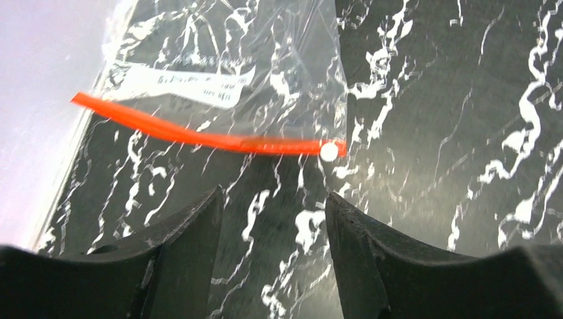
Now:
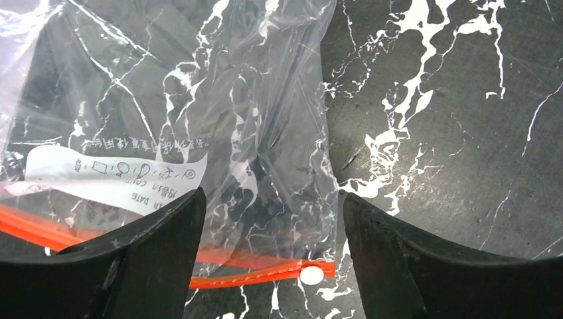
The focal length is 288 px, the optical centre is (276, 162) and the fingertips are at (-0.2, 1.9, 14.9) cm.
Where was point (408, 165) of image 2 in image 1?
[397, 72]
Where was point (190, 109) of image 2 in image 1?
[243, 39]
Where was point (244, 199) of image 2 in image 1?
[279, 101]
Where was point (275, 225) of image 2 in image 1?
[302, 119]
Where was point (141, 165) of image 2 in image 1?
[205, 79]
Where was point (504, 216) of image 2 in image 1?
[469, 108]
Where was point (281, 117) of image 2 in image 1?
[306, 41]
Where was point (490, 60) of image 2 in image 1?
out of view
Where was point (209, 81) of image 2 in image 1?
[257, 20]
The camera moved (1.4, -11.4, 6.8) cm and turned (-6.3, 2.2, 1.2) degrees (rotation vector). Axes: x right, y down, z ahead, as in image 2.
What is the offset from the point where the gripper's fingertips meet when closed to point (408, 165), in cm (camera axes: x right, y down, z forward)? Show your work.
In image 1: (397, 72)
Lens distortion: small
With the camera's turn undone = (397, 72) rotated by (6.3, -2.2, -1.2) degrees = (387, 35)
Parallax in y = 35 - 165 = -130 px
Pixels from centre = 35 - 162 = -127 px
Depth = (focal length · move down - pixels from centre · move ahead) / parallax = (288 · (-11.4) - (-127) · 6.8) / (-130) = (-3283.2 - (-863.6)) / (-130) = -2419.6 / (-130) = 18.6 cm
Right of the camera = (x - centre x) · depth / focal length = (408 - 276) · 18.6 / 288 = 8.5 cm
Down from the camera = (y - centre y) · depth / focal length = (165 - 162) · 18.6 / 288 = 0.2 cm
From the fingertips = (right, down, depth) - fingertips = (8.5, 0.2, 18.6) - (-0.2, 1.9, 14.9) = (8.7, -1.7, 3.7) cm
Between the fingers? no
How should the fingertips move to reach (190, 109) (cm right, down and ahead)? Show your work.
In image 1: (243, 39)
Lens distortion: small
With the camera's turn undone = (243, 39) rotated by (6.3, -2.2, -1.2) degrees = (226, 0)
Parallax in y = 0 - 109 = -109 px
Pixels from centre = 0 - 162 = -162 px
Depth = (focal length · move down - pixels from centre · move ahead) / parallax = (288 · (-11.4) - (-162) · 6.8) / (-109) = (-3283.2 - (-1101.6)) / (-109) = -2181.6 / (-109) = 20.0 cm
Right of the camera = (x - centre x) · depth / focal length = (190 - 276) · 20.0 / 288 = -6.0 cm
Down from the camera = (y - centre y) · depth / focal length = (109 - 162) · 20.0 / 288 = -3.7 cm
From the fingertips = (right, down, depth) - fingertips = (-6.0, -3.7, 20.0) - (-0.2, 1.9, 14.9) = (-5.8, -5.6, 5.1) cm
Between the fingers? no
